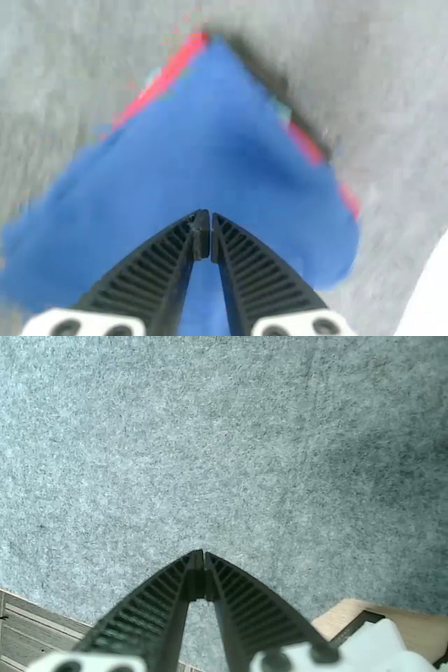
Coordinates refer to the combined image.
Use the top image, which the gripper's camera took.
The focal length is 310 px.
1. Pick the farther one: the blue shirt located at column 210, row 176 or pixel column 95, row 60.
The blue shirt located at column 210, row 176 is further away.
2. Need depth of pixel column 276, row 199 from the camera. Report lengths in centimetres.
I'd say 26 centimetres.
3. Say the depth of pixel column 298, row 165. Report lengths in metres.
0.26 metres, roughly.
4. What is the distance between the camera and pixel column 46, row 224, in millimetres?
Close to 220 millimetres.
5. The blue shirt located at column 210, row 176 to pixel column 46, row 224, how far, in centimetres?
I'd say 12 centimetres.
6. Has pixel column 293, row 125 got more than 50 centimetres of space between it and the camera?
no
